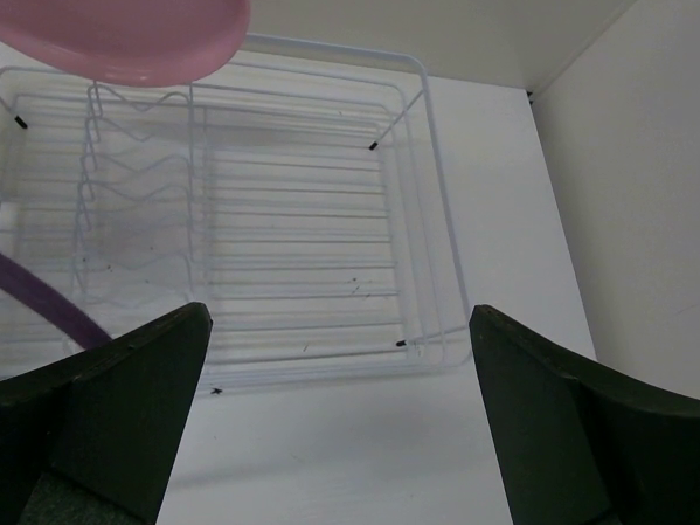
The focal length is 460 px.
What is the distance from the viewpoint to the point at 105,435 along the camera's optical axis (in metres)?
0.094

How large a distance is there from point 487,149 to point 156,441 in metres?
0.573

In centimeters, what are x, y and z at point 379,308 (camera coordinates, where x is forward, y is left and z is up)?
(48.4, -3.1, -4.8)

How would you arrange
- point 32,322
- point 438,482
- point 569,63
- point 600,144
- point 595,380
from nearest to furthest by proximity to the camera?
point 595,380
point 32,322
point 438,482
point 600,144
point 569,63

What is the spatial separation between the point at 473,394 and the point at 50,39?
1.558ft

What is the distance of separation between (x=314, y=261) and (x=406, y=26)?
11.52 inches

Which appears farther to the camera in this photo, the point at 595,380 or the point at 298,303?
the point at 298,303

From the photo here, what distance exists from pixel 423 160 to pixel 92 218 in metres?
0.367

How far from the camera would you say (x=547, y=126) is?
0.659 metres

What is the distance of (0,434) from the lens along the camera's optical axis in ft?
0.224

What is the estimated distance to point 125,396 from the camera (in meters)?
0.102

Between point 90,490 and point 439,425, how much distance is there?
0.415m

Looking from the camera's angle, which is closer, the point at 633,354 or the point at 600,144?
the point at 633,354

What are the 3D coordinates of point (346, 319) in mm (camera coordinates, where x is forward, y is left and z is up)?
(469, 4, -58)

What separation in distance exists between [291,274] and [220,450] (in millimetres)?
174

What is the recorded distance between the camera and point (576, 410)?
7.4cm

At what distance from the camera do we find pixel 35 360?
15.01 inches

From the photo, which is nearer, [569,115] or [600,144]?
[600,144]

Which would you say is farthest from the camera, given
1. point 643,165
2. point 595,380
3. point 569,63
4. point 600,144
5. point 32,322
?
point 569,63

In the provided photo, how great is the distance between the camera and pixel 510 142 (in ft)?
2.027

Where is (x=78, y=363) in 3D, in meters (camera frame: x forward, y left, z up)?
(0.097, 0.057, -0.021)

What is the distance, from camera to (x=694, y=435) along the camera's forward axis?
47 millimetres

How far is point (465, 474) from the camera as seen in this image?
45.3cm
